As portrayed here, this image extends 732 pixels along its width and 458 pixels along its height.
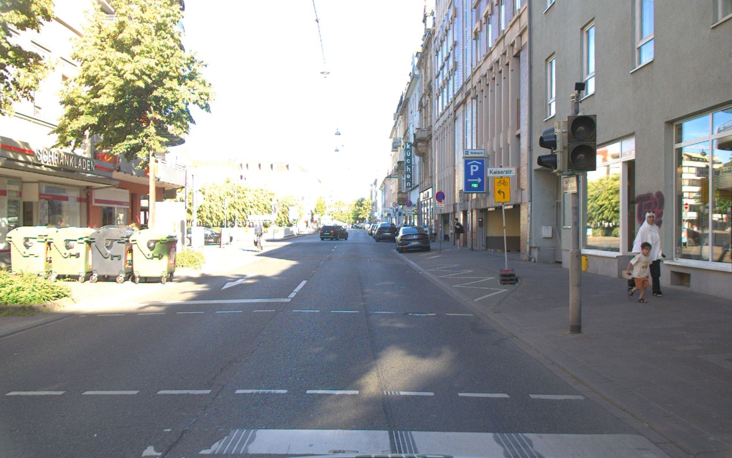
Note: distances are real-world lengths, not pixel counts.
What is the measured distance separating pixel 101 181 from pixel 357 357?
73.0 feet

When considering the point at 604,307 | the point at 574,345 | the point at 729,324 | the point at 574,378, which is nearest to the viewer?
the point at 574,378

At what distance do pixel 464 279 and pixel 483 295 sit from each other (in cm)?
394

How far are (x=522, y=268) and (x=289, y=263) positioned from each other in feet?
30.4

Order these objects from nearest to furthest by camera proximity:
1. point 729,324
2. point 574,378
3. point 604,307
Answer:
point 574,378 → point 729,324 → point 604,307

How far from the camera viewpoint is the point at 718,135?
36.9 ft

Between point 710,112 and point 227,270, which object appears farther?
point 227,270

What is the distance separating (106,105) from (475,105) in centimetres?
1984

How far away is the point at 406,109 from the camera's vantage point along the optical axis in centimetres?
7849

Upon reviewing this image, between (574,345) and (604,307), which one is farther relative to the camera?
(604,307)

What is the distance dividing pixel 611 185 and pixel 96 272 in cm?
1396

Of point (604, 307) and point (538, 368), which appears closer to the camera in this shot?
point (538, 368)

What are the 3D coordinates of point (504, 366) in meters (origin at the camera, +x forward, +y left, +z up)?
(7.03, -1.51, -1.54)

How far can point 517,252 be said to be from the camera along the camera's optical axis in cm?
2858

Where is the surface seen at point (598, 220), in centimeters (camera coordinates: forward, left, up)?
(1786, -657, 14)

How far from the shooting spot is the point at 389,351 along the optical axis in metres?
7.70

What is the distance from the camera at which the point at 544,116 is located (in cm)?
2097

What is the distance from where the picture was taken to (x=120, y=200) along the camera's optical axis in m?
31.9

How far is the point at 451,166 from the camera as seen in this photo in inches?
1636

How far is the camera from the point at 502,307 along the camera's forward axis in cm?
1171

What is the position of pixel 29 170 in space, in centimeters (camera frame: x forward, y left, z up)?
(2040, 1137, 174)

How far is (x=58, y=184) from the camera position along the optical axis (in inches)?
1009

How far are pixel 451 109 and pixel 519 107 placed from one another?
16747mm
